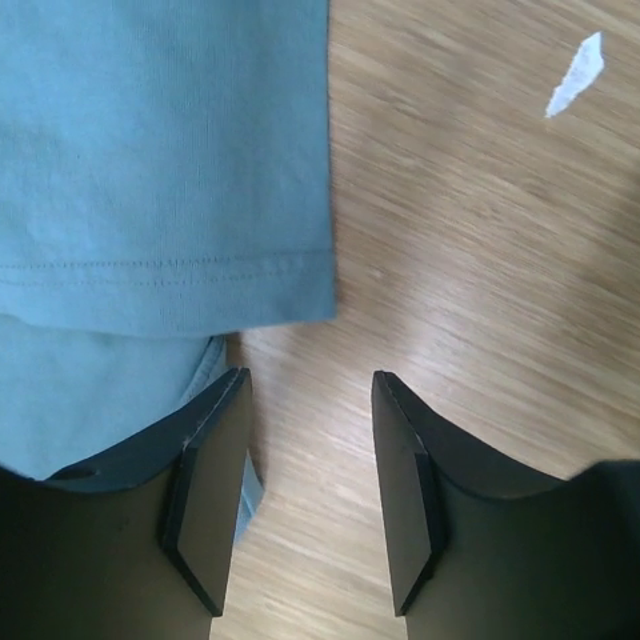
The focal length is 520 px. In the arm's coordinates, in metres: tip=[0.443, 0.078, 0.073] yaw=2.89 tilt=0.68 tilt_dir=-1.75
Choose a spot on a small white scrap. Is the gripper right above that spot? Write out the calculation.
Small white scrap: pixel (587, 66)
Going straight down, the gripper lands at: (318, 338)
Error right in the image: about 0.090 m
Error up in the image: about 0.097 m
Image right, in the arm's axes = (cos(yaw), sin(yaw)) = (cos(2.89), sin(2.89)) = (-0.969, 0.249)
Image up, in the arm's axes = (-sin(yaw), cos(yaw)) = (-0.249, -0.969)
Move = error right * image right + error up * image up = 0.090 * (-0.969, 0.249) + 0.097 * (-0.249, -0.969) = (-0.111, -0.072) m
New position = tip + move = (0.443, 0.078) + (-0.111, -0.072) = (0.332, 0.006) m
Length of the move = sqrt((-0.111)^2 + (-0.072)^2) = 0.132 m
Lined up (within 0.02 m)? 0.132 >= 0.02, so no
